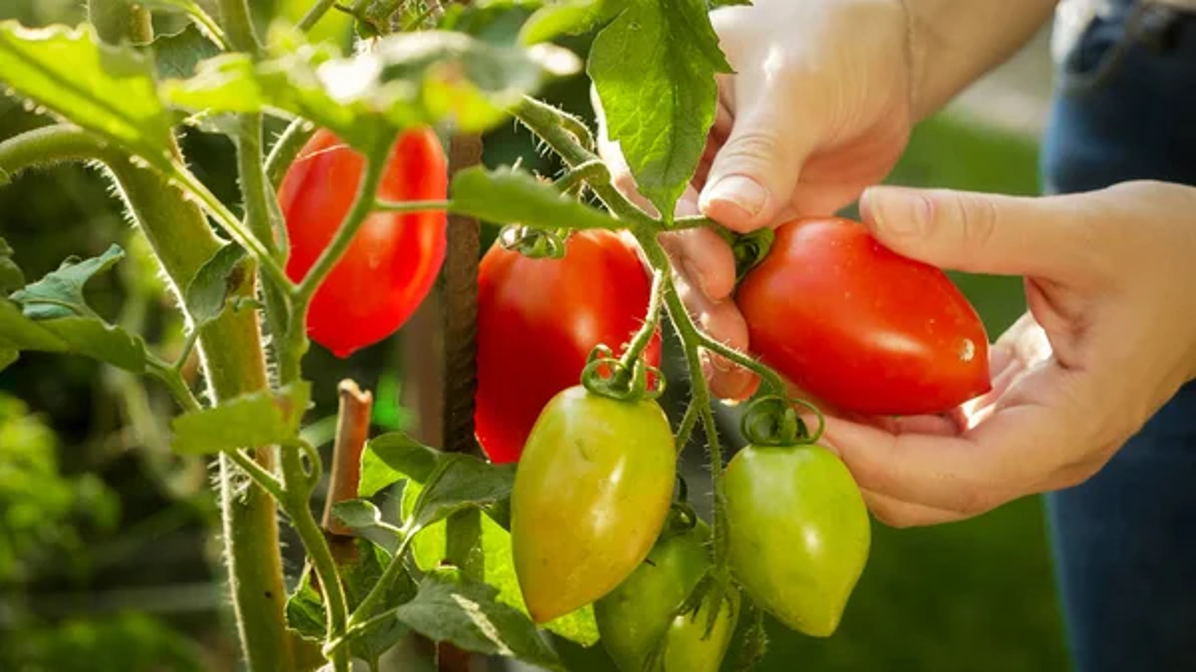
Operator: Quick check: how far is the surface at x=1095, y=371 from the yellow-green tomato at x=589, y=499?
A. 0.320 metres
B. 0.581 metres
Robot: A.
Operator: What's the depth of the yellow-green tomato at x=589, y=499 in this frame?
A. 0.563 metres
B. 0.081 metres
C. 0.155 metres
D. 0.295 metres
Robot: A.
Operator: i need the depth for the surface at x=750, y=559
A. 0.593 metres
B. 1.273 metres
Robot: A.
